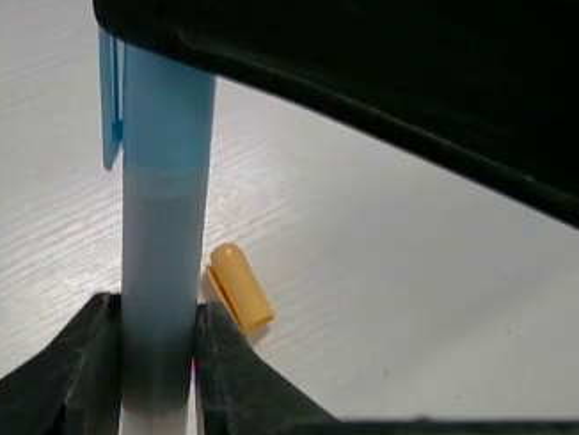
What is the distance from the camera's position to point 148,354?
0.10m

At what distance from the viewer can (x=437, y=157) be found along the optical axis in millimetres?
97

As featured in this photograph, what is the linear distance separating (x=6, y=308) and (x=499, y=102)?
0.25 metres

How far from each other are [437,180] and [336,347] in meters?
0.12

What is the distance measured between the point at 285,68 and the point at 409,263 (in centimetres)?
28.2

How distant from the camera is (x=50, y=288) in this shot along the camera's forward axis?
0.987 ft

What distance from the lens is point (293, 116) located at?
1.256 feet

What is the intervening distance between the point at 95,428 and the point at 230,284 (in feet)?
0.78

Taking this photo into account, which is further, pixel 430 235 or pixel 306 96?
pixel 430 235

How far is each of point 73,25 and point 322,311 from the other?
0.20 metres

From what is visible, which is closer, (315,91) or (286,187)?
(315,91)

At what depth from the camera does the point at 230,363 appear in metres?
0.10

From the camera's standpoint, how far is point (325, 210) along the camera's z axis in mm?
364

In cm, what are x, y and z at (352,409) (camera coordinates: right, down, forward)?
(2.8, 8.8, 32.4)

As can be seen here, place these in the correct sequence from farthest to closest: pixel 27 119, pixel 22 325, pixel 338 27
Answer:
pixel 27 119 > pixel 22 325 > pixel 338 27

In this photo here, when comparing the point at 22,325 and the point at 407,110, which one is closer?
the point at 407,110

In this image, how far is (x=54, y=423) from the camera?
0.08 metres

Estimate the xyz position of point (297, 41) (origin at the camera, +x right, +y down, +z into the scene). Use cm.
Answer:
(0.1, -2.3, 9.3)

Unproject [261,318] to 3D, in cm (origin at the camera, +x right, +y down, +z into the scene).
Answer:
(-1.3, 4.5, 30.9)

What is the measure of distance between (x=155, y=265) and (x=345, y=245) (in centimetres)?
24.6

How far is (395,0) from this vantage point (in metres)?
0.09

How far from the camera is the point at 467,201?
396 mm

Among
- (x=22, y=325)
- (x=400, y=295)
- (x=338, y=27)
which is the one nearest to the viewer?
(x=338, y=27)
